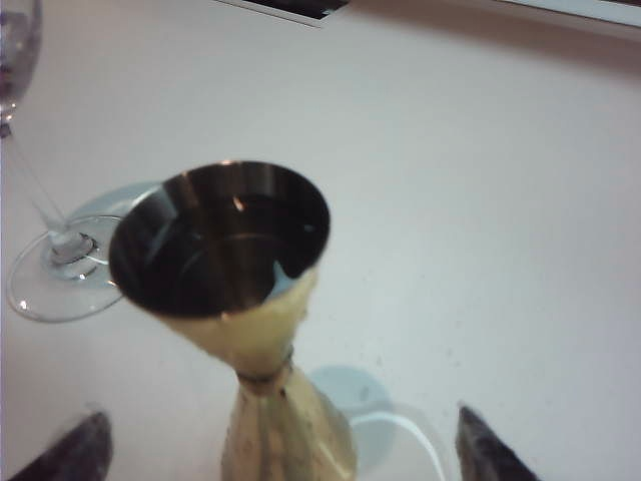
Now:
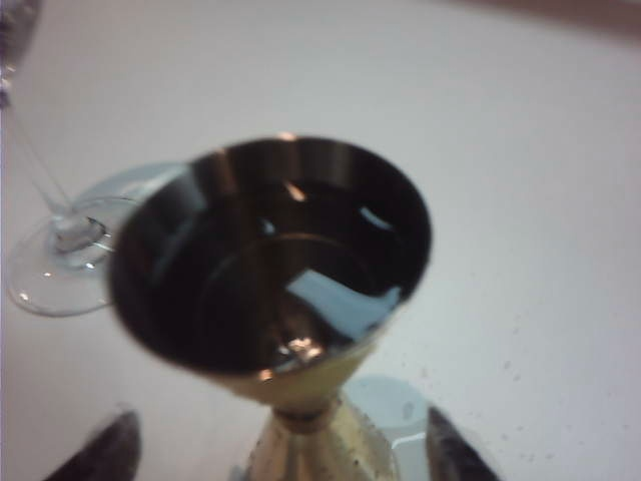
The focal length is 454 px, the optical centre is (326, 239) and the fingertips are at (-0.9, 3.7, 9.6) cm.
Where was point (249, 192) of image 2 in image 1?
[208, 204]
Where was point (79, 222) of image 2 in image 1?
[73, 238]
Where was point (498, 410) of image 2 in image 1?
[440, 391]
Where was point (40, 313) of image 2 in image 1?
[38, 319]
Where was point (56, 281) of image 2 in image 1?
[52, 290]
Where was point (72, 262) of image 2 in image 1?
[66, 273]
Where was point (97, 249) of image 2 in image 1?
[89, 261]
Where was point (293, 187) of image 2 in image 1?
[237, 201]
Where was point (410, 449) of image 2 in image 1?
[366, 427]
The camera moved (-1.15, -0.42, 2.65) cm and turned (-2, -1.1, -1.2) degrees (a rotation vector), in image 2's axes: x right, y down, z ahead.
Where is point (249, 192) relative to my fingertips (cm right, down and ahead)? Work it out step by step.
Match in image 1: (208, 204)
Lens distortion: small
Without the rotation = (208, 204) rotated by (2, 1.1, 1.2) degrees = (218, 186)
Parallax in x = 218 - 249 = -31 px
Pixels from centre = 218 - 326 = -108 px
Depth = (focal length · move right - pixels from centre · move ahead) / parallax = (454 · (-1.15) - (-108) · 2.65) / (-31) = (-522.1 - (-286.2)) / (-31) = -235.9 / (-31) = 7.6 cm
Right of the camera = (x - centre x) · depth / focal length = (249 - 326) · 7.6 / 454 = -1.3 cm
Down from the camera = (y - centre y) · depth / focal length = (192 - 239) · 7.6 / 454 = -0.8 cm
Offset = (right, down, depth) - fingertips = (-1.3, -0.8, 7.6) - (-0.9, 3.7, 9.6) = (-0.4, -4.5, -2.0) cm
Is that point where the fingertips would close? no
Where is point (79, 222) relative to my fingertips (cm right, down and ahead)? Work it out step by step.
Match in image 1: (73, 238)
Lens distortion: small
Without the rotation = (73, 238) rotated by (2, 1.1, 1.2) degrees = (84, 217)
Parallax in x = 84 - 79 = 5 px, too small to triangulate
Estimated depth ≈ 20.9 cm
Right of the camera = (x - centre x) · depth / focal length = (79 - 326) · 20.9 / 454 = -11.4 cm
Down from the camera = (y - centre y) · depth / focal length = (222 - 239) · 20.9 / 454 = -0.8 cm
Offset = (right, down, depth) - fingertips = (-11.4, -0.8, 20.9) - (-0.9, 3.7, 9.6) = (-10.5, -4.5, 11.3) cm
Is that point where the fingertips would close? no
